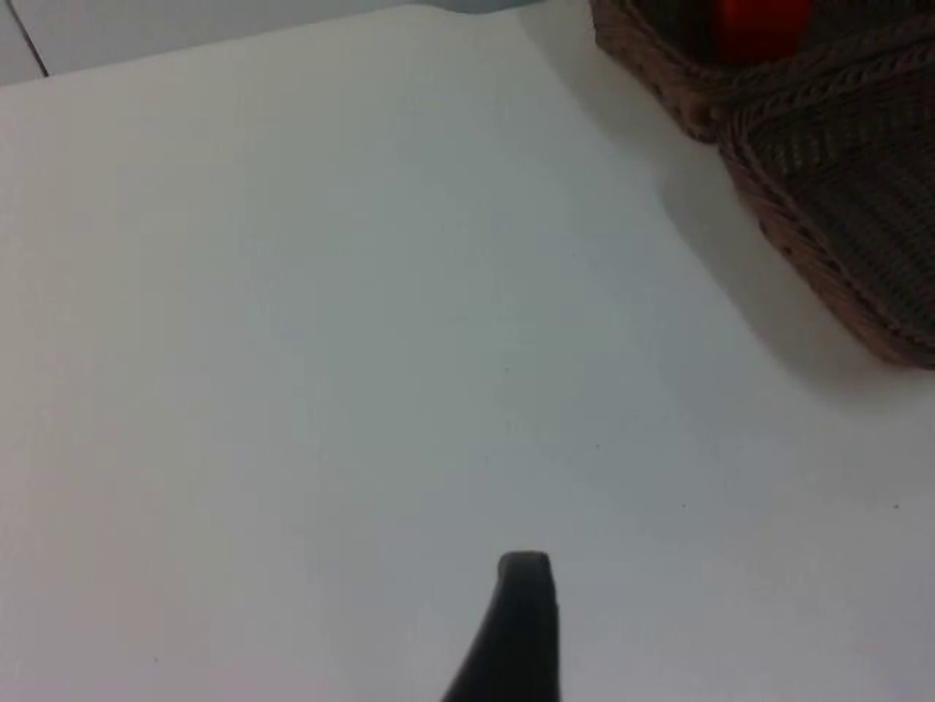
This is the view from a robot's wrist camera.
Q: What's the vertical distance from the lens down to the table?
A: The camera is at 417 mm.
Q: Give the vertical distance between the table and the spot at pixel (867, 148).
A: It's 19 mm up.
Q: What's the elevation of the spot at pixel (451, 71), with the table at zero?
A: It's 0 mm up.
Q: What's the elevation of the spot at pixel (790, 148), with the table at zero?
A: It's 37 mm up.
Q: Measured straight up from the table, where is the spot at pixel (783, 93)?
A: Its height is 66 mm.
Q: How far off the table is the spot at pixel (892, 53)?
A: Its height is 66 mm.
